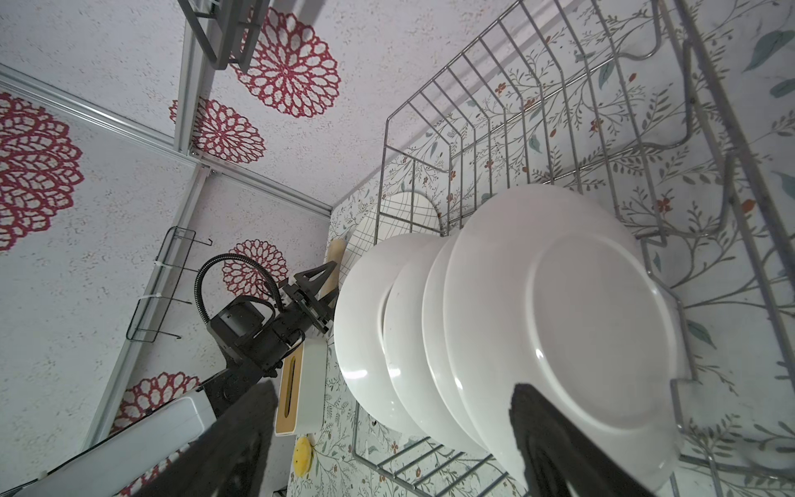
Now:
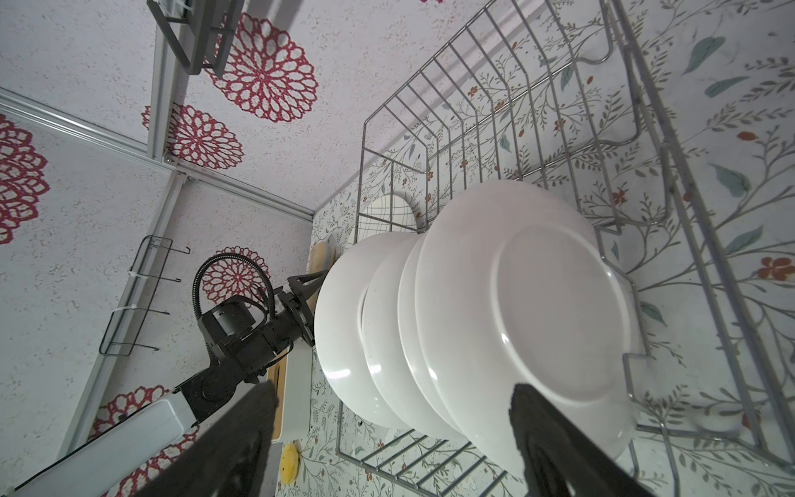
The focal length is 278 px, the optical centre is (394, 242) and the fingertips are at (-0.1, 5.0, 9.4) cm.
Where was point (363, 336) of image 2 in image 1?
[383, 340]
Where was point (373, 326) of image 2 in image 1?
[394, 331]
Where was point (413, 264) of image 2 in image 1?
[440, 269]
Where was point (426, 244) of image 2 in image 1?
[456, 249]
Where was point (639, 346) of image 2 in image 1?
[685, 369]
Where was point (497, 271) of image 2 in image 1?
[534, 282]
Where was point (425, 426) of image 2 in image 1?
[444, 436]
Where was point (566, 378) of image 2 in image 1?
[604, 401]
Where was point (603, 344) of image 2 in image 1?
[646, 367]
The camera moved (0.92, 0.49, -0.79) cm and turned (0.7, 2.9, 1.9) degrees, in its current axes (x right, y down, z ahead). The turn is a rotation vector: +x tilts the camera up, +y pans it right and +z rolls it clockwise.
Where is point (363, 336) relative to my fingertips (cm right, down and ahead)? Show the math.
In image 1: (383, 340)
Lens distortion: small
Without the rotation = (383, 340) rotated by (-0.7, -2.9, -1.9) degrees = (372, 345)
Disparity in x = 372 - 363 = 9 px, too small to triangulate
Estimated depth: about 24.0 cm
Right of the camera: about -2.7 cm
Down from the camera: about 7.7 cm
Offset = (right, down, depth) - fingertips = (-2.7, 7.7, 24.0) - (-0.1, 5.0, 9.4) = (-2.6, 2.7, 14.6) cm
Would closing now pinch that exact spot? no
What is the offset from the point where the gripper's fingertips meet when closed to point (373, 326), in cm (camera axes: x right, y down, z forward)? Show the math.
In image 1: (394, 331)
Lens distortion: small
Without the rotation = (394, 331) rotated by (-0.7, -2.9, -1.9) degrees = (383, 335)
Disparity in x = 383 - 373 = 10 px
Pixels from centre = 383 - 394 = -11 px
Depth = (focal length * move right - pixels from centre * move ahead) / disparity = (278 * 0.92 - (-11) * (-0.79)) / 10 = (255.76 - 8.69) / 10 = 247.07 / 10 = 24.7 cm
Right of the camera: about -1.9 cm
Down from the camera: about 7.0 cm
Offset = (right, down, depth) - fingertips = (-1.9, 7.0, 24.7) - (-0.1, 5.0, 9.4) = (-1.8, 2.0, 15.3) cm
Would closing now pinch that exact spot? no
